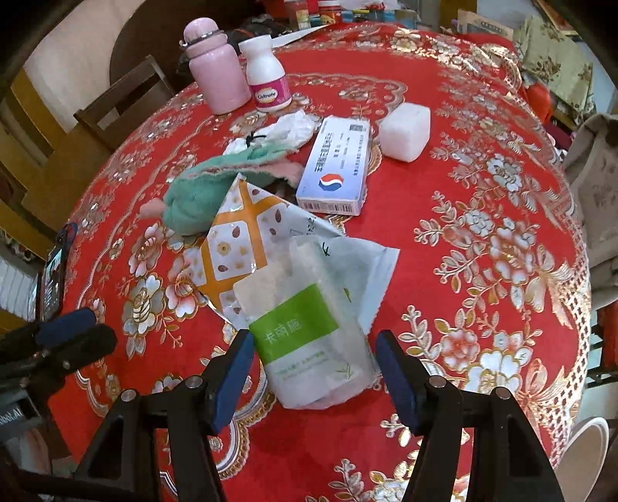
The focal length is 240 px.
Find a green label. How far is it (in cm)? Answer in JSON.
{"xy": [305, 340], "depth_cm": 10.6}
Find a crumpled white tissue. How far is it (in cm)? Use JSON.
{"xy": [290, 129], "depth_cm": 19.4}
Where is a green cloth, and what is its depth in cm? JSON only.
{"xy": [201, 193], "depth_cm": 14.6}
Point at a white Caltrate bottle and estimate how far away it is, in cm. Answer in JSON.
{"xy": [267, 73], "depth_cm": 20.4}
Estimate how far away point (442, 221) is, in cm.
15.8
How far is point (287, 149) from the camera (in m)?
0.17
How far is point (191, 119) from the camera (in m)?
0.30
